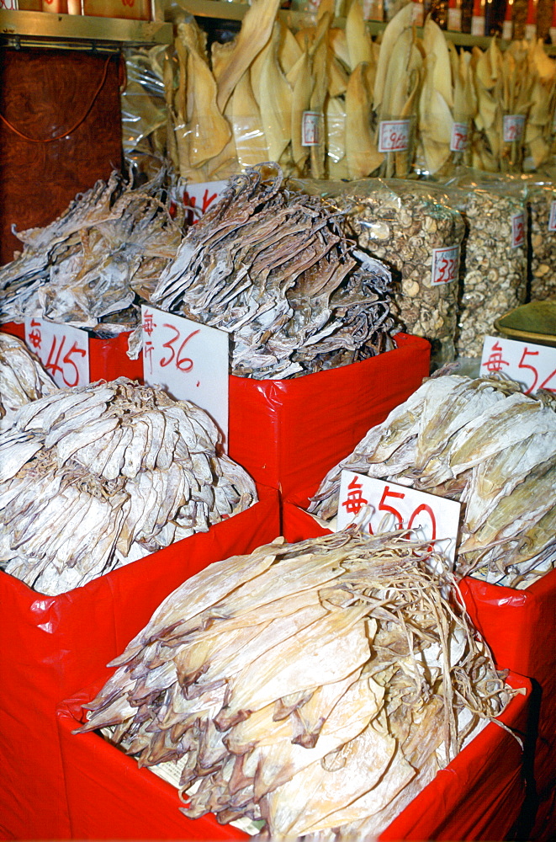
| line length the bag of dried scallop at <408, 249> to the price tag card at <187, 361> (feet) | 2 |
| greater camera distance (the spot at pixel <442, 307>, the price tag card at <187, 361>) | spot at pixel <442, 307> |
| nearest pick (the bag of dried scallop at <408, 249>, the spot at pixel <418, 562>) | spot at pixel <418, 562> |
